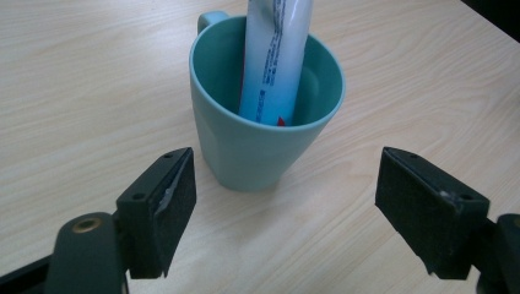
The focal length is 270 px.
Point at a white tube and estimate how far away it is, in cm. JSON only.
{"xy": [274, 58], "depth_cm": 14.2}
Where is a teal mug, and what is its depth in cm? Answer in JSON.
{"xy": [264, 140], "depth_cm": 13.1}
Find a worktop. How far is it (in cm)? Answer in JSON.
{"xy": [92, 92], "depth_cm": 23.2}
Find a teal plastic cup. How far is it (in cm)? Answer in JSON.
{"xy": [254, 154], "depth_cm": 14.8}
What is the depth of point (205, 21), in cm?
17.2
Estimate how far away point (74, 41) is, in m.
0.257
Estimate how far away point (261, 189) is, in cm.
21.5
